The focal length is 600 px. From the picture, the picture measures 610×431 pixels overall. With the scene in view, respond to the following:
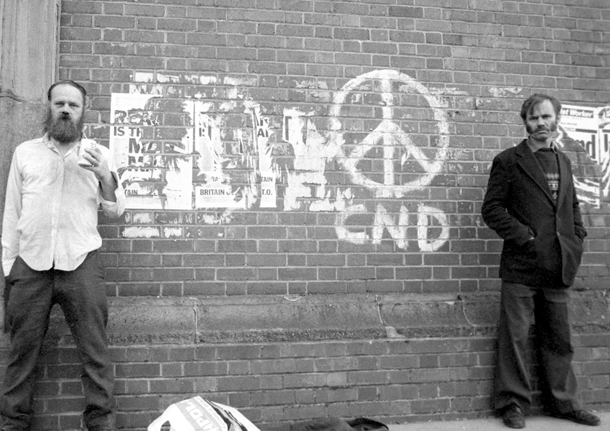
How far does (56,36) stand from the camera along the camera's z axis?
4015 millimetres

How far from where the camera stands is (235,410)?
12.1ft

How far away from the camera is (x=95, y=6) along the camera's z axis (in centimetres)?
416

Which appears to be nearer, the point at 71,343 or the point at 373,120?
the point at 71,343

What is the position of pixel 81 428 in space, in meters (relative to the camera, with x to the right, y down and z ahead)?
(-1.42, 1.35, 3.74)

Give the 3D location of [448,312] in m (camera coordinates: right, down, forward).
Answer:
(1.04, 0.71, 4.38)

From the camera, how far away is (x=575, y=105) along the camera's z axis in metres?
4.84

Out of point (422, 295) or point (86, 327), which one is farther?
point (422, 295)

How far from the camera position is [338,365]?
408 cm

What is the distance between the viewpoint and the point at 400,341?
418 centimetres

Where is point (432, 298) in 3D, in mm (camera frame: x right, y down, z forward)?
(924, 606, 4389)

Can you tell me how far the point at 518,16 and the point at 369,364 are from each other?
9.63 feet

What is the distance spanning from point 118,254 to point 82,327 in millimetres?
639

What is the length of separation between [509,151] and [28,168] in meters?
3.23

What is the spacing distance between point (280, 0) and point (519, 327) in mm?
2877

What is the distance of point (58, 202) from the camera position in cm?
356

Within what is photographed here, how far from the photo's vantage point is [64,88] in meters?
3.65

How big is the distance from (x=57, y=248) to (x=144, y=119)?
3.73 ft

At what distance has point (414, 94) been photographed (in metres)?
4.55

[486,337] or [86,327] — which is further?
[486,337]

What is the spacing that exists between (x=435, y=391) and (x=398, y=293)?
28.7 inches
